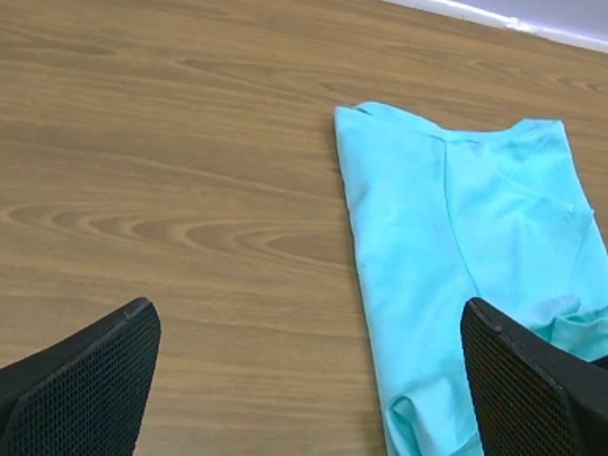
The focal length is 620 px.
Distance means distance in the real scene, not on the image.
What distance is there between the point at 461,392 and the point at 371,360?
61 millimetres

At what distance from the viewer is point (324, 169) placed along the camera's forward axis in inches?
19.19

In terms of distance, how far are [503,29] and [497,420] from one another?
0.624 m

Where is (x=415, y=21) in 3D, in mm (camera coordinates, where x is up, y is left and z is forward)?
(210, -114, 622)

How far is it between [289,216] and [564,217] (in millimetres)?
232

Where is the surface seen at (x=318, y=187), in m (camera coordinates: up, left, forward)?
(0.031, -0.011, 0.475)

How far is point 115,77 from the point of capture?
491mm

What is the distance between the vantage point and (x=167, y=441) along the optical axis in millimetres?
351

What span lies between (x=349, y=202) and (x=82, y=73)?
23.1 centimetres

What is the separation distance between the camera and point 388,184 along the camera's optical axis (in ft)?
1.537

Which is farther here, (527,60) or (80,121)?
(527,60)

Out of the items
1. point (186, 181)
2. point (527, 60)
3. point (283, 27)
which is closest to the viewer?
point (186, 181)

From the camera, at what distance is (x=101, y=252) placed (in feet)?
1.333

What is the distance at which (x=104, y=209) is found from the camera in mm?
424

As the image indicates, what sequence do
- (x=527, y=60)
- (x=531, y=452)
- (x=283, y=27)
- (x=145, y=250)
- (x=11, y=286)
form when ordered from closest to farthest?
1. (x=531, y=452)
2. (x=11, y=286)
3. (x=145, y=250)
4. (x=283, y=27)
5. (x=527, y=60)

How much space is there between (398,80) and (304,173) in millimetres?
153

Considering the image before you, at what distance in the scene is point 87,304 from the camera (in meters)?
0.385

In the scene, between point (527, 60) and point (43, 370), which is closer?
point (43, 370)

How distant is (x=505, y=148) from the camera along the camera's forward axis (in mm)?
529

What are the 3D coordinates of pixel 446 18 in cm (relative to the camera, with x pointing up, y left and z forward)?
(21.9, -15.0, 63.8)

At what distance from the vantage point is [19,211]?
16.14 inches

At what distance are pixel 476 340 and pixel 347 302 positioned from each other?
289 mm

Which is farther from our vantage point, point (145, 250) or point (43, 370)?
point (145, 250)
